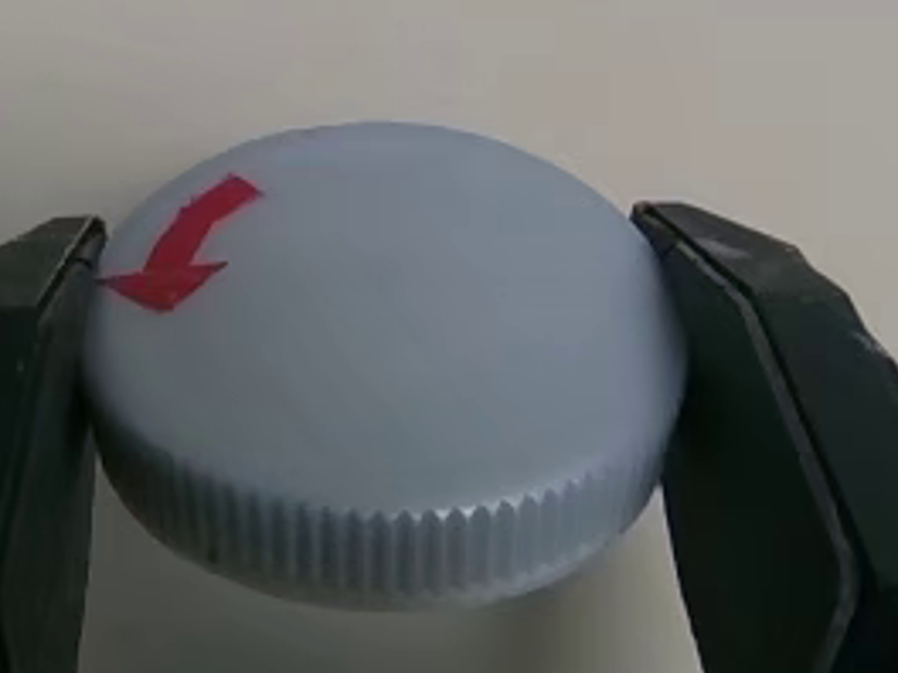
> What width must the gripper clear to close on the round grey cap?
1.8 inches
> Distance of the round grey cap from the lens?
4.0 inches
